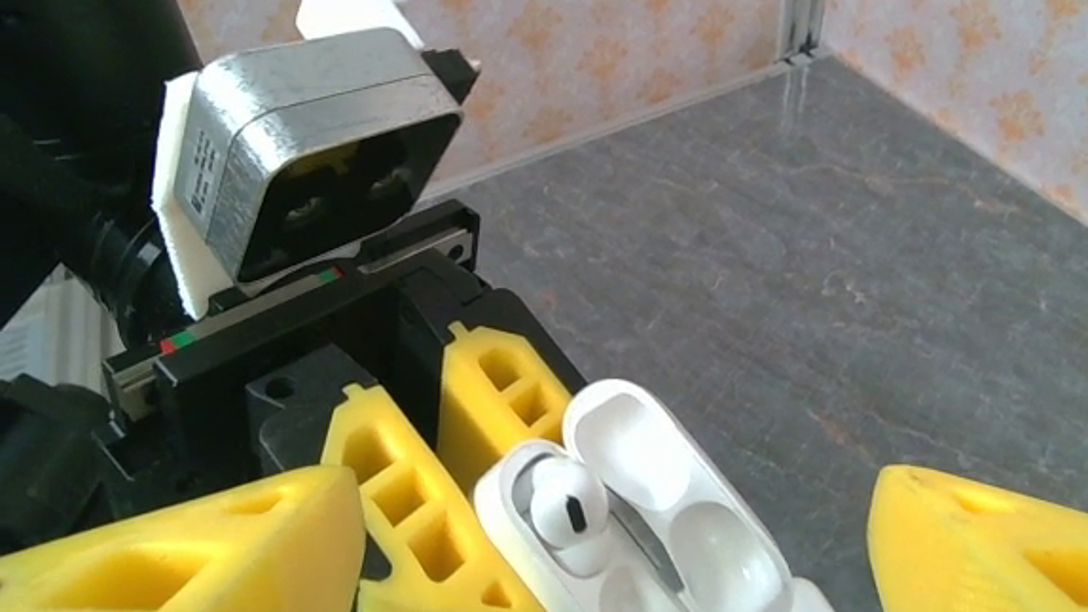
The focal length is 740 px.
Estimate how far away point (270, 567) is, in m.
0.07
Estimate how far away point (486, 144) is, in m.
0.80
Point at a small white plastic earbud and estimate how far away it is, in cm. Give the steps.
Location: (571, 506)
Endpoints: (566, 568), (572, 458)
Apparent span = sqrt((572 - 566)**2 + (568 - 458)**2) = 110 px
Actual span ~ 2.0 cm
Depth = focal length * actual span / apparent span = 740 * 2.0 / 110 = 13.5 cm
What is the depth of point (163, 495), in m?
0.16
